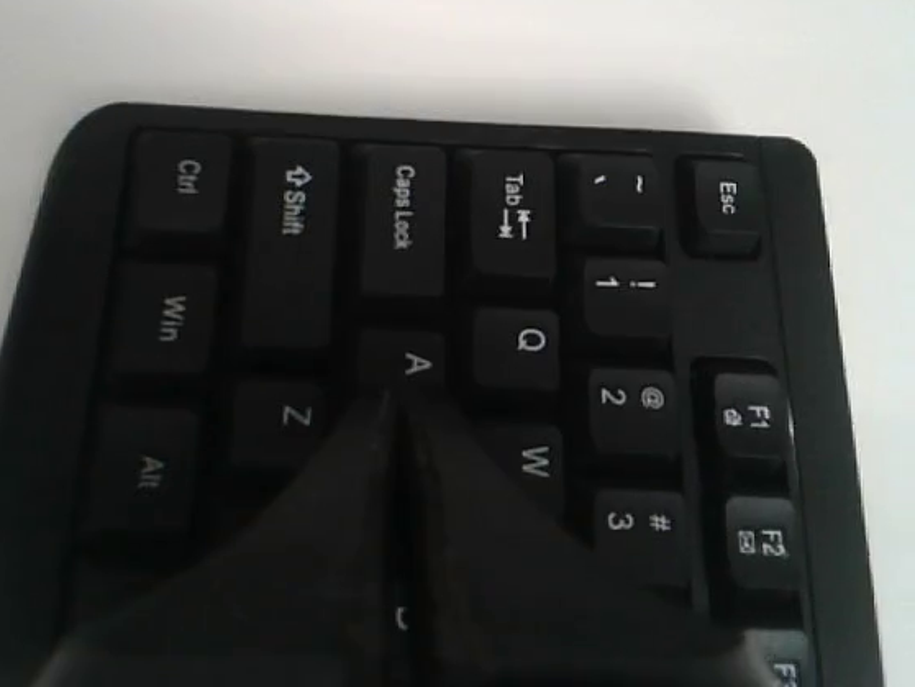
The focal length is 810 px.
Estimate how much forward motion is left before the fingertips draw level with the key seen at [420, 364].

15mm

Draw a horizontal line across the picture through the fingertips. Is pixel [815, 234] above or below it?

above

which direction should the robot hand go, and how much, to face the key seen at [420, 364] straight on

4mm right; 12mm up

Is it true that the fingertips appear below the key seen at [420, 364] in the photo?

yes

